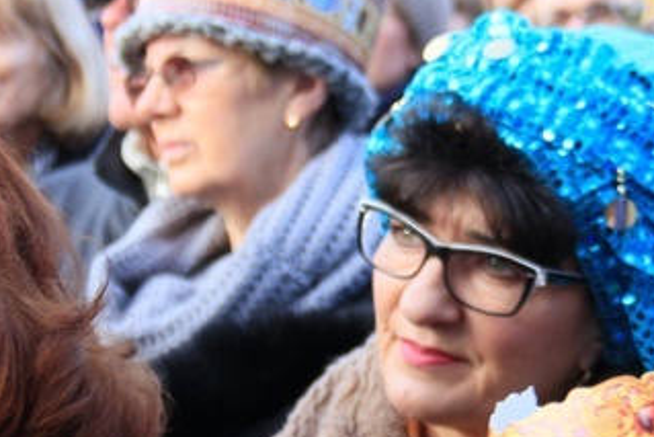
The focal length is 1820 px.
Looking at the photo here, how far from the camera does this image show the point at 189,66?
4.31m

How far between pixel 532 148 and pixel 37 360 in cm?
105

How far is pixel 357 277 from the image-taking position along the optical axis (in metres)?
4.00

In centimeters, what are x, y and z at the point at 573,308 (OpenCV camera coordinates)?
(41, 15, 302)

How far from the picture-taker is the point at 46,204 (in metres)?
2.25

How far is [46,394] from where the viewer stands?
83.4 inches

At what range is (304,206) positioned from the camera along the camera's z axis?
406cm

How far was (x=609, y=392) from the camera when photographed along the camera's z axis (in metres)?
1.69

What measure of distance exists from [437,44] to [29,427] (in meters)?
1.24

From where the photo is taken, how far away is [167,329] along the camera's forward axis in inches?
160

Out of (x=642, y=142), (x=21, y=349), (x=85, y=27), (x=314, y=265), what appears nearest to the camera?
(x=21, y=349)

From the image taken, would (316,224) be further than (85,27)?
No

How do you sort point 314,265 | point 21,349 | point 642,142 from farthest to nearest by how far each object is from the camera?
point 314,265 > point 642,142 > point 21,349

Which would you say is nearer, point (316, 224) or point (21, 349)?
point (21, 349)

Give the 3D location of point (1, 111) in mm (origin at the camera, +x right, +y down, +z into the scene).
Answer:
(-927, -304, 5299)

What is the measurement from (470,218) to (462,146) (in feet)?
0.39

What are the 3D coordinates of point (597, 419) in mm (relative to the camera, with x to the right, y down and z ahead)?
(252, 188, 1684)

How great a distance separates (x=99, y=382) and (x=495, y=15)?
112 centimetres

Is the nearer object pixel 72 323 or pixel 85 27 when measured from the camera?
pixel 72 323

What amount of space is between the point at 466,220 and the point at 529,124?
198 millimetres

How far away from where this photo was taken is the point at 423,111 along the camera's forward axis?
2.99 m

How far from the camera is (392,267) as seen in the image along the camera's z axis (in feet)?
10.0

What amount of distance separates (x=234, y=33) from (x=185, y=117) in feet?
0.74
